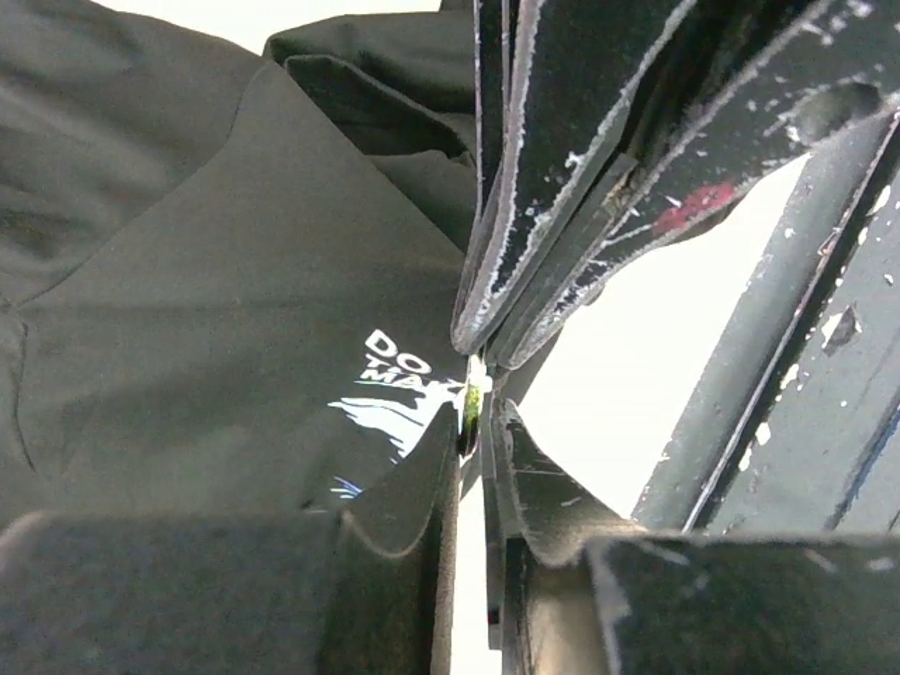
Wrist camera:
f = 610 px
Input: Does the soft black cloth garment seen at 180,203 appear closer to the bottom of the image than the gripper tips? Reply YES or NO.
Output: NO
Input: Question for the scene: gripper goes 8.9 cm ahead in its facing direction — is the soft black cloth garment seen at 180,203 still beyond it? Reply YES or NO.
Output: YES
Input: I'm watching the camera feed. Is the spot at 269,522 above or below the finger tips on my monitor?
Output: below
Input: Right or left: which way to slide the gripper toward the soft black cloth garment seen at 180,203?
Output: left
